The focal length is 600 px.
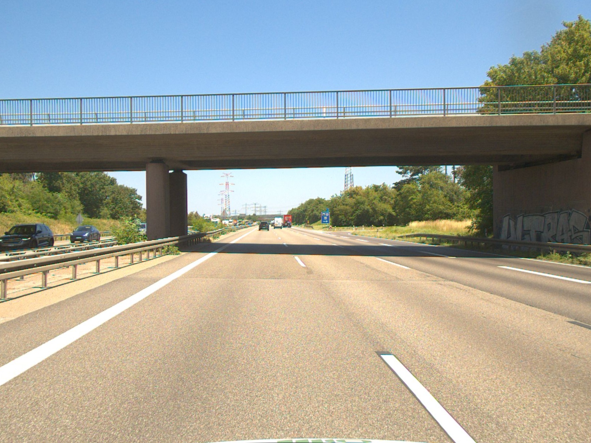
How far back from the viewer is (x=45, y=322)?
8906 millimetres

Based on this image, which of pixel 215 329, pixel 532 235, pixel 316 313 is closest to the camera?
pixel 215 329

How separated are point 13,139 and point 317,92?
50.1 ft

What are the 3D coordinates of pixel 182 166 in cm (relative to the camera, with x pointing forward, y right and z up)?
(3637, -691, 321)

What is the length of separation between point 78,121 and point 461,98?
18528 mm

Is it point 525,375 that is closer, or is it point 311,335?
point 525,375

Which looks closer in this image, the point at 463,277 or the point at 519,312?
the point at 519,312

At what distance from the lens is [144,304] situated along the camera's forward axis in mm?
11111

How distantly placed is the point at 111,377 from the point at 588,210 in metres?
27.7

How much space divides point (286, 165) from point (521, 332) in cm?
2976

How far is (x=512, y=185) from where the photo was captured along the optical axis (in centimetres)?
3706

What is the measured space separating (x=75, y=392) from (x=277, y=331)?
353 cm

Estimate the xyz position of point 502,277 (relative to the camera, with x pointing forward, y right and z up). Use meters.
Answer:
(18.22, 6.30, -1.62)

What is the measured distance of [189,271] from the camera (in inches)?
739

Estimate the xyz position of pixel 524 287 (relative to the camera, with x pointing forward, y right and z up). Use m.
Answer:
(15.45, 5.91, -1.61)

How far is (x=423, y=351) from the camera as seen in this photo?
7.28m

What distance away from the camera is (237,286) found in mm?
14482

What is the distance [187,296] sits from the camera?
40.1 ft

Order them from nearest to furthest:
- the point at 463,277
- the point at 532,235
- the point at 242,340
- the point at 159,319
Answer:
the point at 242,340, the point at 159,319, the point at 463,277, the point at 532,235

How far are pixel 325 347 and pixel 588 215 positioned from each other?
82.3ft

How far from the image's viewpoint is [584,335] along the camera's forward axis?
8634 millimetres

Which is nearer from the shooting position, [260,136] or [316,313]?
[316,313]

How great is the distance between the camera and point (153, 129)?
28.7 m
